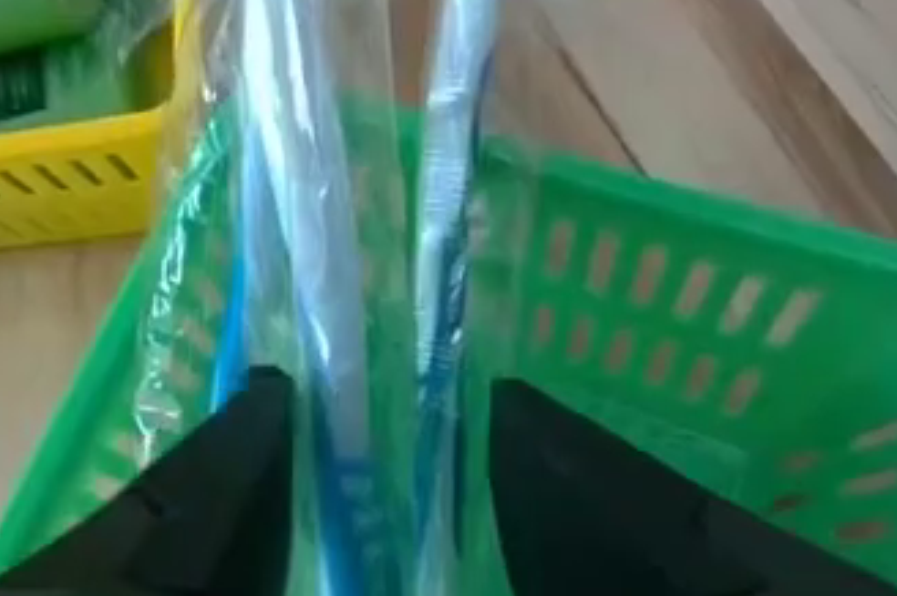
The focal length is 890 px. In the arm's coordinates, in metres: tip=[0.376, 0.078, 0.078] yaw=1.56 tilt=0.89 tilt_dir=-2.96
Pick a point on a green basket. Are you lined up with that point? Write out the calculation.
Green basket: at (726, 370)
Going straight down, the gripper lands at: (408, 449)
Offset right in the image ≈ 0.049 m
Offset up in the image ≈ 0.023 m
Image right, in the arm's axes = (cos(yaw), sin(yaw)) = (cos(1.56), sin(1.56)) = (0.011, 1.000)
Image up, in the arm's axes = (-sin(yaw), cos(yaw)) = (-1.000, 0.011)
Move = offset right × image right + offset up × image up = 0.049 × (0.011, 1.000) + 0.023 × (-1.000, 0.011) = (-0.022, 0.049) m
Target = tip + move = (0.376, 0.078) + (-0.022, 0.049) = (0.354, 0.127) m
Distance to move = √((-0.022)² + 0.049²) = 0.054 m
Lined up (within 0.02 m)? 0.054 ≥ 0.02, so no
